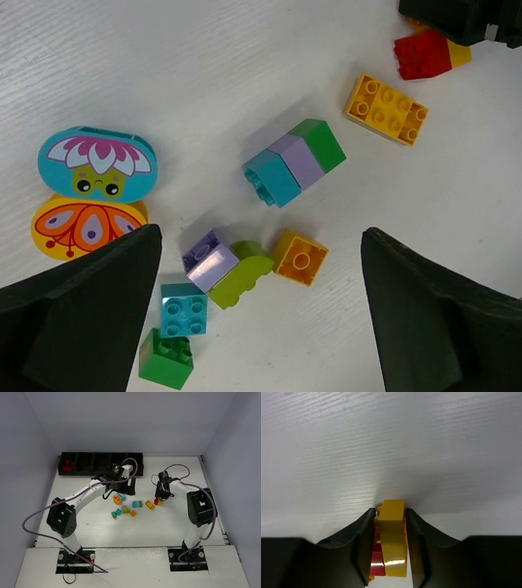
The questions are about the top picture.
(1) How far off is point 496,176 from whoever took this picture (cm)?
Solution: Maybe 33.9 cm.
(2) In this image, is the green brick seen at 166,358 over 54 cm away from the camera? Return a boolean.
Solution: False
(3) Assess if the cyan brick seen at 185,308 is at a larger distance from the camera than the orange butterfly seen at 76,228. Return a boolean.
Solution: True
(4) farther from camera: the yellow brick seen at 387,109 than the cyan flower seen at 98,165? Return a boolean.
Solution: True
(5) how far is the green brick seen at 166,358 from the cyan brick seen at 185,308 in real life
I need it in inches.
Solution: Just about 1.3 in.
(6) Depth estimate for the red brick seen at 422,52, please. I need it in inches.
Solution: Somewhere near 10.5 in.
